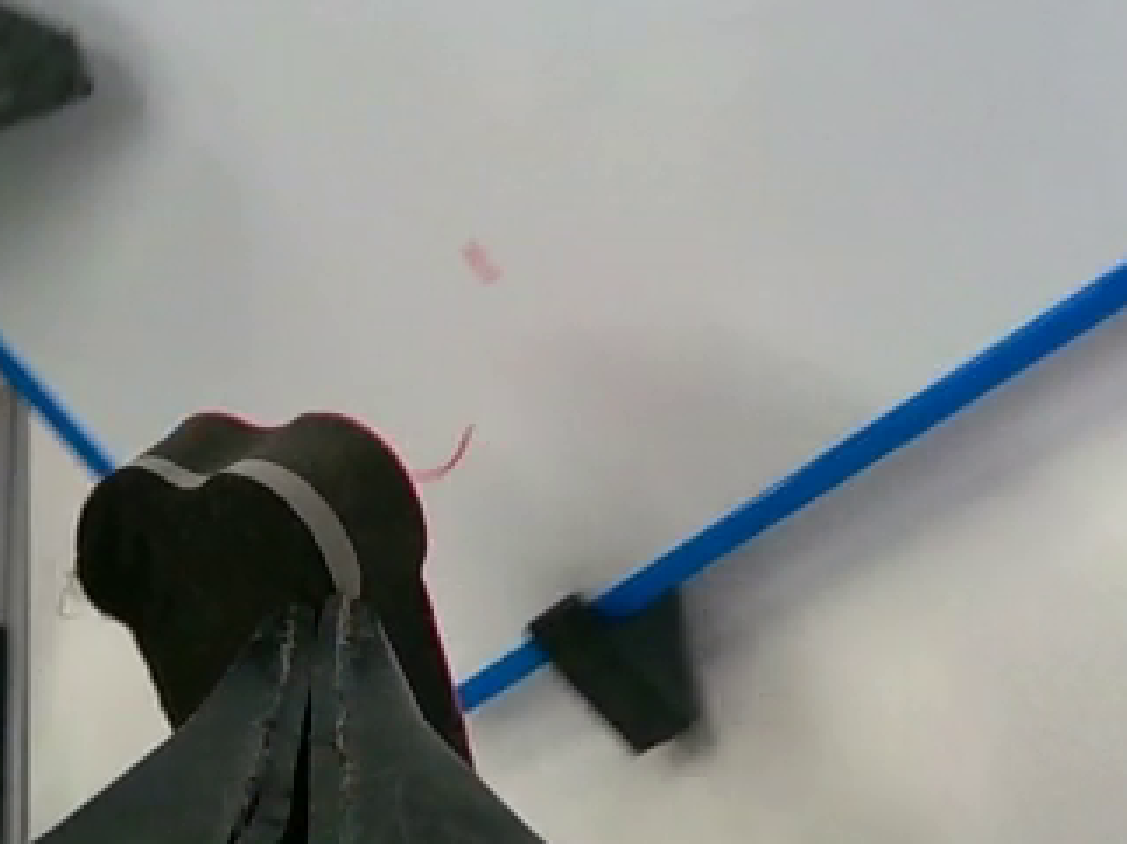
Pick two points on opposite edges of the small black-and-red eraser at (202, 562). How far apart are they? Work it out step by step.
Physical size ~ 4.0 cm
Opposite edges: (78, 548), (429, 590)
Apparent size = sqrt((429 - 78)**2 + (590 - 548)**2) = 354 px
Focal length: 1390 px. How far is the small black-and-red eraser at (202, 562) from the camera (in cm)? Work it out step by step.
Distance from the camera = focal length * physical size / apparent size = 1390 * 4.0 / 354 = 15.7 cm
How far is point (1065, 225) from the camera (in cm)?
21.1
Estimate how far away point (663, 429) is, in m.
0.245
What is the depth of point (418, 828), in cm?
8.5
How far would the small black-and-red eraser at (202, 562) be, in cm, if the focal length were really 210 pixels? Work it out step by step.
Distance from the camera = focal length * physical size / apparent size = 210 * 4.0 / 354 = 2.4 cm
